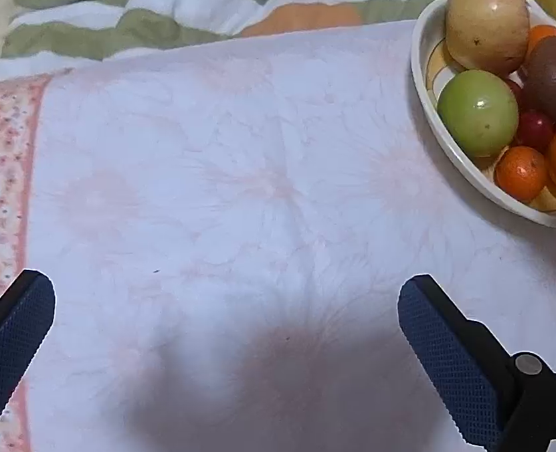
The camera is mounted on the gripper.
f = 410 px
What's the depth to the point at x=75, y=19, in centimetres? From the viewpoint of this photo, the point at x=75, y=19 is 50.3 cm away.
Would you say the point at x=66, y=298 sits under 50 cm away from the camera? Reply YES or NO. YES
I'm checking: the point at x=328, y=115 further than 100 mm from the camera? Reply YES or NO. YES
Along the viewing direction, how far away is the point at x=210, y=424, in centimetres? Seen from the camera, the point at x=210, y=424 lies at a depth of 20.0 cm.
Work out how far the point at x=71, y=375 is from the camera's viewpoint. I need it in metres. The range from the camera to the point at x=71, y=375 is 0.201 m.
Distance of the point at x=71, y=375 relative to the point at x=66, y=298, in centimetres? The segment joining the point at x=66, y=298 and the point at x=71, y=375 has a length of 4.6 cm.
